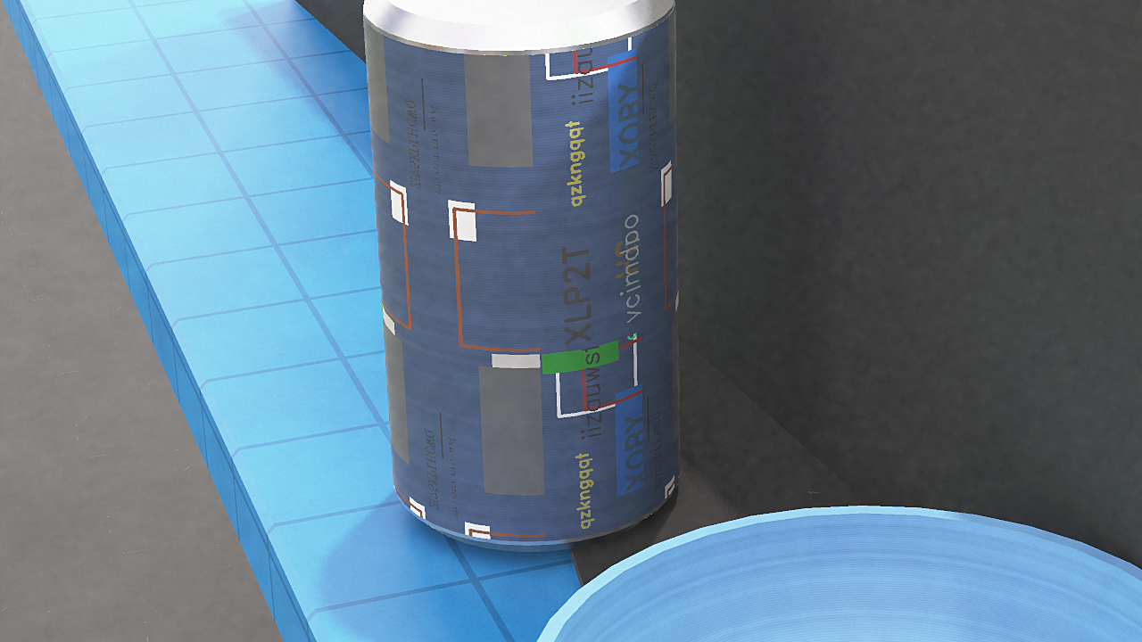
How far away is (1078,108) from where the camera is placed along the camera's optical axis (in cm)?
46.3

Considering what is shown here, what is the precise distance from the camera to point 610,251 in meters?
0.53

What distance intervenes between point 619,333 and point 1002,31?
0.355ft

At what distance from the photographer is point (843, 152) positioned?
1.814 ft

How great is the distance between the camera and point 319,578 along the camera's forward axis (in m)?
0.56

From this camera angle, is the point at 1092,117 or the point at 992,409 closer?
the point at 1092,117

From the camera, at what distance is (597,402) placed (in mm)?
542

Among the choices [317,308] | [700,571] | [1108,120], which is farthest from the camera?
[317,308]

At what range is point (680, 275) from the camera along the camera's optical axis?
0.65 m

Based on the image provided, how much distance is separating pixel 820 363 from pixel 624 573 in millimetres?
125

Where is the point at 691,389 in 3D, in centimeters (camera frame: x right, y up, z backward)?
(3.0, -1.7, -62.9)

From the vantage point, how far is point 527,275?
526 millimetres

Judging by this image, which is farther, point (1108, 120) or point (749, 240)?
point (749, 240)

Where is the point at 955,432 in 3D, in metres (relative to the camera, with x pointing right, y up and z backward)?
(0.081, -0.023, -0.530)

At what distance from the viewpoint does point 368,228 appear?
73.6 cm

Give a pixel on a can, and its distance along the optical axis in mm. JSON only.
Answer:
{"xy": [527, 263], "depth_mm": 525}

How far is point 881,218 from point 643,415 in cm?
6.7

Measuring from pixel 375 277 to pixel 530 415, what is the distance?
17.3 cm
